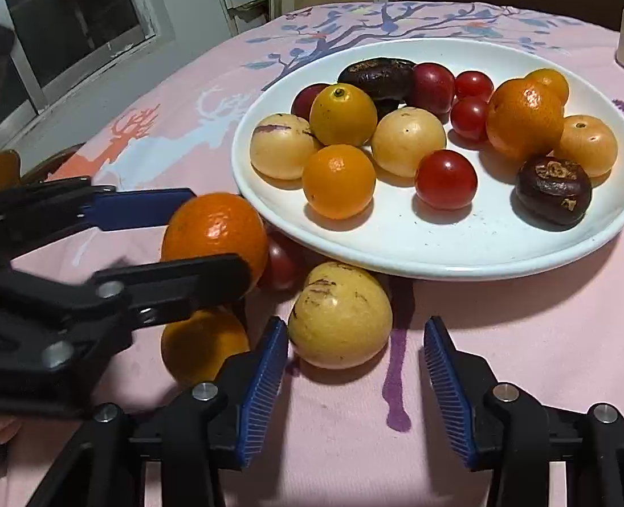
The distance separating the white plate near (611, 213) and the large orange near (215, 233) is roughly seventeen centimetres.
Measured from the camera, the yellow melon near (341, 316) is twelve centimetres away.
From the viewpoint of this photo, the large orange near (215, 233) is twelve centimetres away.
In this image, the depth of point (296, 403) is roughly thirteen centimetres.
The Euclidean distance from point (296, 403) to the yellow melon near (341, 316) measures five centimetres.
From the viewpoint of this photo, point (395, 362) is thirteen centimetres away.
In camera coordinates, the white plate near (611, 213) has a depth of twelve centimetres.
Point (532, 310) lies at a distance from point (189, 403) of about fourteen centimetres.
